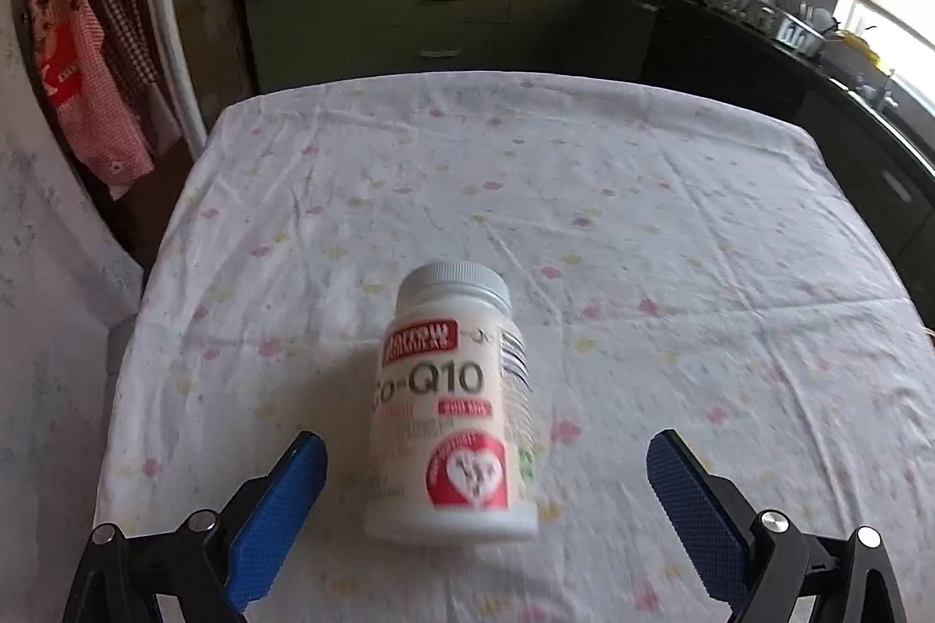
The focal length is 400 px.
What horizontal direction, left or right, takes the white pill bottle to the white cloth @ 688,267 in this picture? right
I'm curious, is the white pill bottle wider than 0.1 metres? Write 1 for yes and 0 for no. 0
Is the white pill bottle a place that the white cloth @ 688,267 reaches by moving closer to the camera or farther from the camera? closer
When the white cloth @ 688,267 is moved to the white pill bottle, is the motion up or down in the image? down
